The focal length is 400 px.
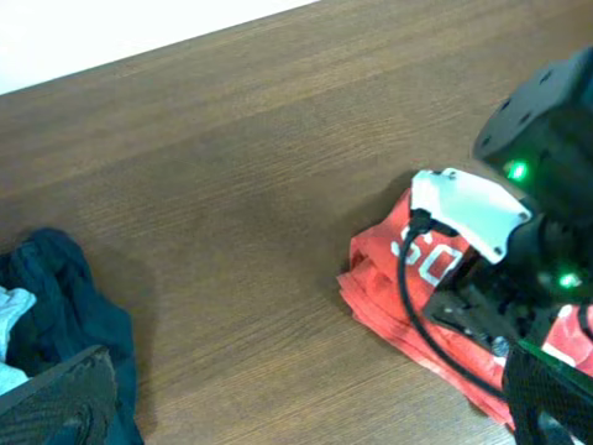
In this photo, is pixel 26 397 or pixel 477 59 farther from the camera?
pixel 477 59

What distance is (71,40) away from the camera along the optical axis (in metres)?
0.490

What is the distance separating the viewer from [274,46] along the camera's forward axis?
0.539 metres

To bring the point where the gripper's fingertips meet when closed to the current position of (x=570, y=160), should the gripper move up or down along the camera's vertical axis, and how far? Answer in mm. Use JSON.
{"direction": "up", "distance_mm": 62}

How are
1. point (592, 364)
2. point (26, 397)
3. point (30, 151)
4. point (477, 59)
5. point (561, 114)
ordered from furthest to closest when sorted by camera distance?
point (477, 59) → point (30, 151) → point (592, 364) → point (561, 114) → point (26, 397)

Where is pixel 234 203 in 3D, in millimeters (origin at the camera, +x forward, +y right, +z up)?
(466, -71, 22)

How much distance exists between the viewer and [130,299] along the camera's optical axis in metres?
0.432

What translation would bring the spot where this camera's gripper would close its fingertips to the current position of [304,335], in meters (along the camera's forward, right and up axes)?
(0.322, 0.006, -0.084)

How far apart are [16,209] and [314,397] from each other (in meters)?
0.392

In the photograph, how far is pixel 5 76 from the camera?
1.647ft

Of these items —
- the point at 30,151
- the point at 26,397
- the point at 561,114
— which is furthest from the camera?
the point at 30,151

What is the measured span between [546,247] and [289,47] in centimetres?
43.3

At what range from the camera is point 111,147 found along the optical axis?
0.492 metres

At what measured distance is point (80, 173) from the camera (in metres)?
0.481

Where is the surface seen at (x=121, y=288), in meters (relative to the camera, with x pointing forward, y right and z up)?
(0.436, -0.187, -0.071)

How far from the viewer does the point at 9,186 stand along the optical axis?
47.7cm

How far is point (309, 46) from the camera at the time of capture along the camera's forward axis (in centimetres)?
53.9

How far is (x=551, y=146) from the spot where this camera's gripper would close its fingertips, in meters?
0.154

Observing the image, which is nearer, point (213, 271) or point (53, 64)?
point (213, 271)

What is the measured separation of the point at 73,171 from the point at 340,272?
33.4 cm

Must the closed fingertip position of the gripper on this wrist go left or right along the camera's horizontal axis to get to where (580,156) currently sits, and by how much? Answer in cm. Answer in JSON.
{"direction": "right", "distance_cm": 12.2}

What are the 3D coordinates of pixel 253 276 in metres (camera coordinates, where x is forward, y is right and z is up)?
(0.438, -0.046, -0.058)

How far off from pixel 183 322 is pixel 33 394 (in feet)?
1.204

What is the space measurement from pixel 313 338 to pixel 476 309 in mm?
199

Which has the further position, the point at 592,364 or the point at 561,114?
the point at 592,364

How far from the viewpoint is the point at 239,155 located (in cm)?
48.6

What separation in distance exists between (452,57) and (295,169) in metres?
0.271
